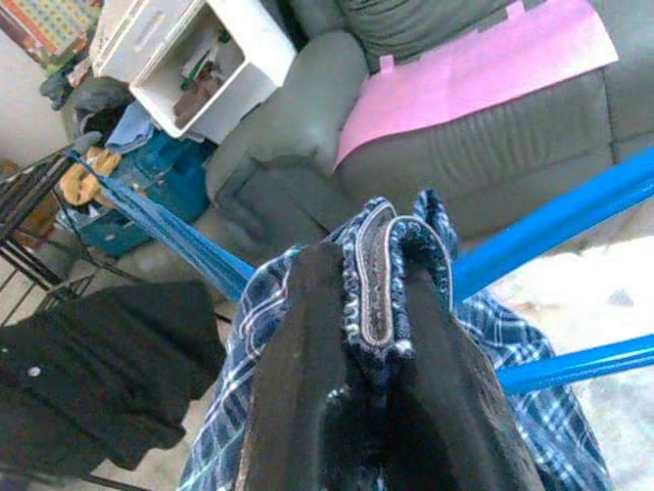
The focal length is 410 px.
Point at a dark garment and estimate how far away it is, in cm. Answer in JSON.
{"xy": [103, 372], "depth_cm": 67.7}
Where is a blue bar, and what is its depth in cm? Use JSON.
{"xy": [607, 358], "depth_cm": 13.8}
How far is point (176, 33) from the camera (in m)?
1.006
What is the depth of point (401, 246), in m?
0.080
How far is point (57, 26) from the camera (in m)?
1.539
